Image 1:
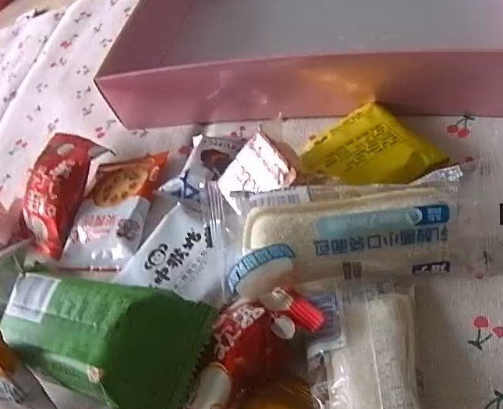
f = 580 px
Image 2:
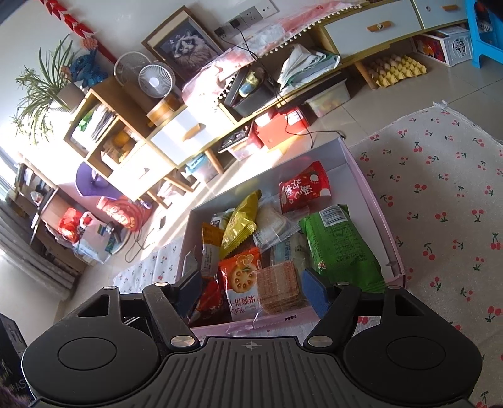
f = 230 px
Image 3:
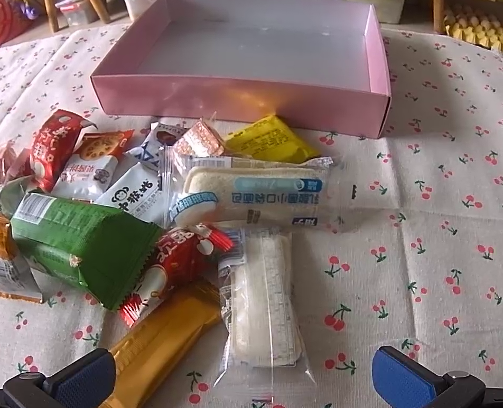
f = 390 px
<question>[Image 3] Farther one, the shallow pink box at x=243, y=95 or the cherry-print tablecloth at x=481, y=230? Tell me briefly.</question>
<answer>The shallow pink box is the farther one.</answer>
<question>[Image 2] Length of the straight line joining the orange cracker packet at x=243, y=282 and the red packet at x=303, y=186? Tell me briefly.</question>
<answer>I get 0.132 m.</answer>
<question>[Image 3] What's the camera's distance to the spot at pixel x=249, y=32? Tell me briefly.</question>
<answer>I'd say 0.429 m.</answer>
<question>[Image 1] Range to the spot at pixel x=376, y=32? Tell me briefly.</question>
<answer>The spot at pixel x=376, y=32 sits about 0.359 m away.</answer>
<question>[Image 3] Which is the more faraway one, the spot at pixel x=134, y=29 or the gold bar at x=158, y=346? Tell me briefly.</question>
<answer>The spot at pixel x=134, y=29 sits farther back.</answer>
